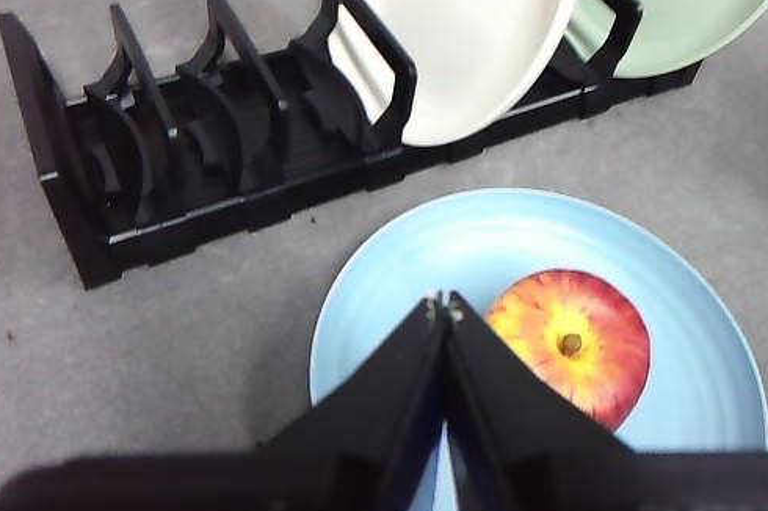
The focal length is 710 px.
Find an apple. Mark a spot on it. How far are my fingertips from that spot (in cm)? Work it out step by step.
Where the fingertips would meet: pixel (442, 315), depth ≈ 13.3 cm
Apple: pixel (568, 323), depth ≈ 28.1 cm
Forward = object depth - fingertip depth = 28.1 - 13.3 = 14.8 cm
Right of the fingertips ≈ 4.9 cm
Down from the fingertips ≈ 3.3 cm
Total distance = √(forward² + right² + down²) = √(14.8² + 4.9² + 3.3²) = 15.9 cm
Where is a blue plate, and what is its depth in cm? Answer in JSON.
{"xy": [470, 242], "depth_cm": 37.2}
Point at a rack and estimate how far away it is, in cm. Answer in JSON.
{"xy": [160, 179], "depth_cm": 35.8}
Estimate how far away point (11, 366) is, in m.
0.311
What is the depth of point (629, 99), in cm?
48.3
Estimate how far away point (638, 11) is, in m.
0.427
